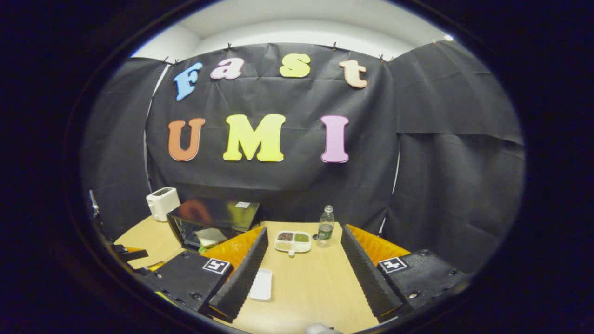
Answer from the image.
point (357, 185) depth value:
81.7 cm
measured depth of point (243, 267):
6.9 cm
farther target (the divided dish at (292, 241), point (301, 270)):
The divided dish at (292, 241)
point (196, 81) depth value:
67.0 cm
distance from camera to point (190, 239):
41.3 cm
